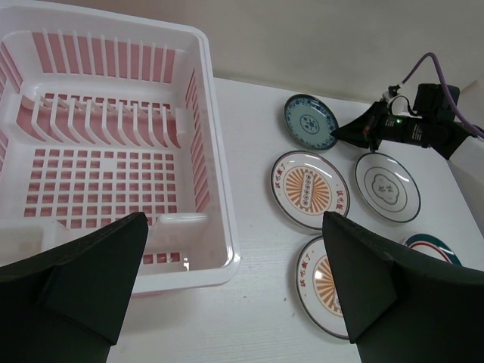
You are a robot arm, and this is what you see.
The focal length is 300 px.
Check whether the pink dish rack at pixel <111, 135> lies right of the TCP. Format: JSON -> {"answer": false}
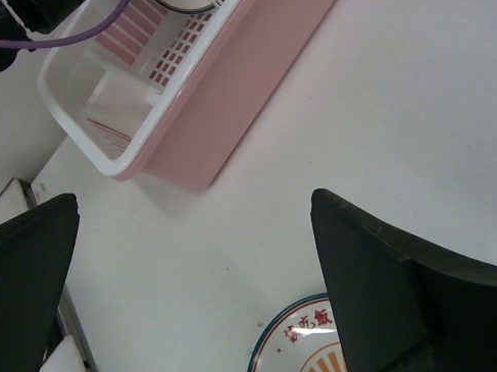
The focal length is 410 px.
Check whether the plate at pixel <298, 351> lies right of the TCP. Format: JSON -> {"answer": true}
